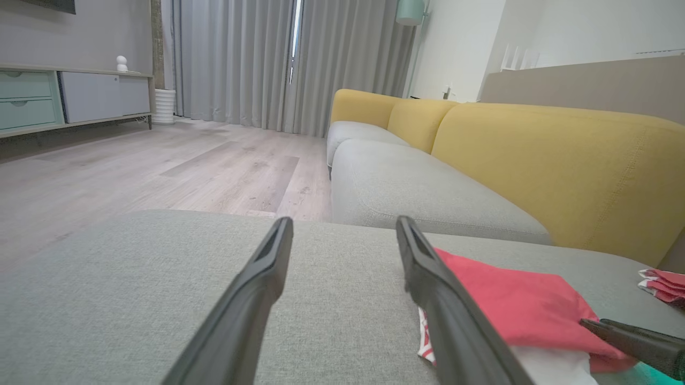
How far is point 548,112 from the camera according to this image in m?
0.880

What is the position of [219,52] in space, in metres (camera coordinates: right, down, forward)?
(-1.526, -1.883, 3.191)

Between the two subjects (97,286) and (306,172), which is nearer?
(97,286)

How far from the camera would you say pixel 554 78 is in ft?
3.814

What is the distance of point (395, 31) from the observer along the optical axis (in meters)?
3.246

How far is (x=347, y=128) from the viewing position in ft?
6.853

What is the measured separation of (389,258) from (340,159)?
96.0 centimetres

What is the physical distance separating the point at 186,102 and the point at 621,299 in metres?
4.125

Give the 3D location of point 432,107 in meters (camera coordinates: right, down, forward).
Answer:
(0.606, -0.646, 1.752)

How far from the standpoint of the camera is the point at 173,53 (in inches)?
124.17

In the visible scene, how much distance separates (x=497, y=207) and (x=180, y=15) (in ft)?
13.050

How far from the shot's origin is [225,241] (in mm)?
342

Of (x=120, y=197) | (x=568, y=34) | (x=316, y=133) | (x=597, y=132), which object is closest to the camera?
(x=597, y=132)

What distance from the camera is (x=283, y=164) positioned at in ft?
6.763

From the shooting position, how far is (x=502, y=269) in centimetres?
30.1

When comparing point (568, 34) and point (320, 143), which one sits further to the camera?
point (320, 143)

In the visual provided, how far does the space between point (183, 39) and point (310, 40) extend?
1.548 m
